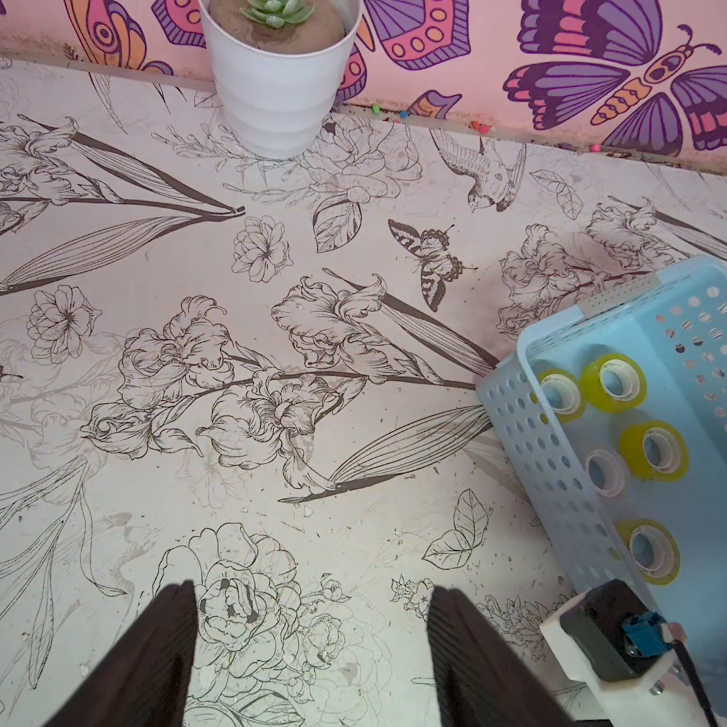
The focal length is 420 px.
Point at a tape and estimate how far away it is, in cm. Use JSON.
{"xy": [614, 381], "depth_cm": 39.1}
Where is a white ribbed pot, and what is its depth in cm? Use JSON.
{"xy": [274, 90], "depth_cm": 33.6}
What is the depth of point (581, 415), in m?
0.375
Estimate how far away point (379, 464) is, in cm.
34.5
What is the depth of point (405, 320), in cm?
38.7
